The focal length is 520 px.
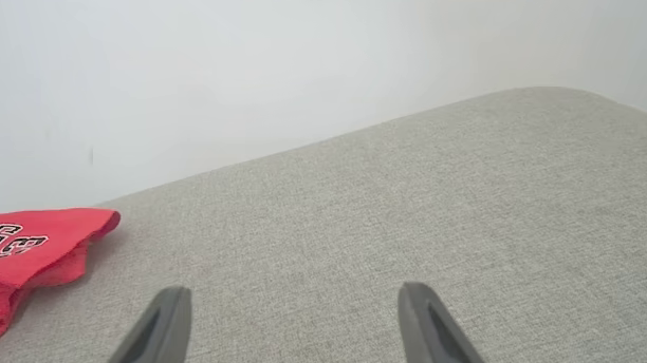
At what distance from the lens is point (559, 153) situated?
0.354 m

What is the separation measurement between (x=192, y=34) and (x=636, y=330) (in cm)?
51.1

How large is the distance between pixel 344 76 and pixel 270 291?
16.09 inches

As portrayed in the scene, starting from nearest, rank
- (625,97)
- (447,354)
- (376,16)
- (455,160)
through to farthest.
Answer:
(447,354) < (455,160) < (376,16) < (625,97)

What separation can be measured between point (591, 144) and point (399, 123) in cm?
16.8

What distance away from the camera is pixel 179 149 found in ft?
2.037

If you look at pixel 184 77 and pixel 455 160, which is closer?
pixel 455 160

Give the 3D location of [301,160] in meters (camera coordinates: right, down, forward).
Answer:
(-0.017, -0.016, 0.434)

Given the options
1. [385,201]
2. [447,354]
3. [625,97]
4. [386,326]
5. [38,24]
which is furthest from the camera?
[625,97]

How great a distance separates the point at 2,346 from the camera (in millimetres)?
262

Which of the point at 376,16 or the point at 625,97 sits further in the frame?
the point at 625,97

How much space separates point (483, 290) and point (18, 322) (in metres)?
0.254

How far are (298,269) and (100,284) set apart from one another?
0.400ft

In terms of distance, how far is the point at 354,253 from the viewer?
0.282 metres

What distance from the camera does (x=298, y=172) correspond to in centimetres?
40.9

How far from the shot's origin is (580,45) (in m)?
0.669

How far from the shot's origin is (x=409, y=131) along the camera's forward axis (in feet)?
1.476

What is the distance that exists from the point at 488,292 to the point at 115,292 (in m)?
0.203

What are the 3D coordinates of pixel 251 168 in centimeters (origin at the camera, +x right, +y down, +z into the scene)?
(-6.0, -1.0, 44.2)

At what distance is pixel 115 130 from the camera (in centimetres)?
60.0

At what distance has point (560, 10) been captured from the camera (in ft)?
2.137

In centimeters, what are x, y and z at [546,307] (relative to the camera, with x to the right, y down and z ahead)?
(9.8, 5.5, 22.3)
